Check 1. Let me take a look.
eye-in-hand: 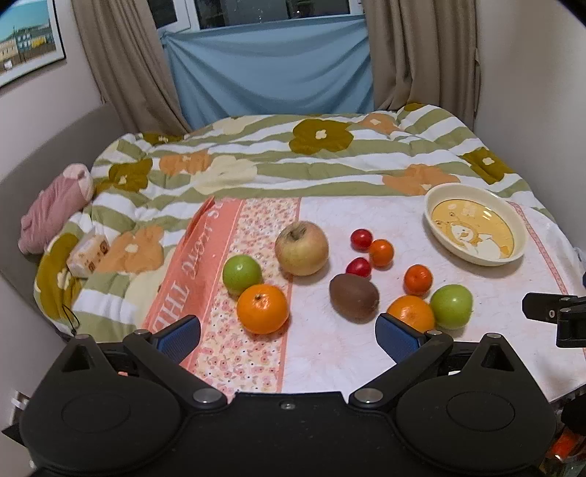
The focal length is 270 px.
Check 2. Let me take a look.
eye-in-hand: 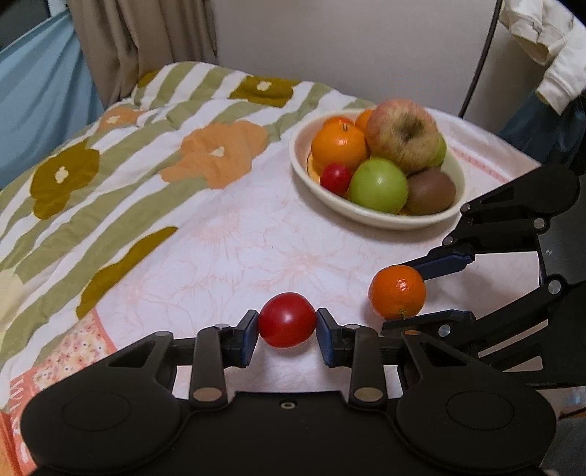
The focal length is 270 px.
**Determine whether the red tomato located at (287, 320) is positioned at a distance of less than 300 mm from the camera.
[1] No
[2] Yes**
2

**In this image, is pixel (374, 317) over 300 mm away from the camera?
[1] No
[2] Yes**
1

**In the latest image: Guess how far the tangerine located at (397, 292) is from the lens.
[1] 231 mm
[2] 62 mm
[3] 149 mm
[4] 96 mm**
3

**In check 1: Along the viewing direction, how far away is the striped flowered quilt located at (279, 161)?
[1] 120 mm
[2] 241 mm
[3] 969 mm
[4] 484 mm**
3

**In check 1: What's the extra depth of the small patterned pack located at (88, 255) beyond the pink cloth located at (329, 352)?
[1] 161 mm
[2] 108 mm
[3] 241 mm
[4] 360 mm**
4

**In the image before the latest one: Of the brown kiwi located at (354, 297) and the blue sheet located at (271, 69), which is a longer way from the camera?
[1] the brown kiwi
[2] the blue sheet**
2

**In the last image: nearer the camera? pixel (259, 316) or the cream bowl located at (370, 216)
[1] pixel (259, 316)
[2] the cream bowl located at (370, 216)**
1

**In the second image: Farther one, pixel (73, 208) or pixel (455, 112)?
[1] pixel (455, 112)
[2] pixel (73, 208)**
1

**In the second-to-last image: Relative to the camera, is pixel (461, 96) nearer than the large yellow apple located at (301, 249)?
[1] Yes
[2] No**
2

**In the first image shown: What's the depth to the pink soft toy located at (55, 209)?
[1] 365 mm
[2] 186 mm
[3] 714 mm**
3

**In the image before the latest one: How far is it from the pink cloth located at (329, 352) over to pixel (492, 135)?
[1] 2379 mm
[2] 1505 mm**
2

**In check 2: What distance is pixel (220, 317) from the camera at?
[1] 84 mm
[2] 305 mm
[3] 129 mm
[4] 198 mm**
4

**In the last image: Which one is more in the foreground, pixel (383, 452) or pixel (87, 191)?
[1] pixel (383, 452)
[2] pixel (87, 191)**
1

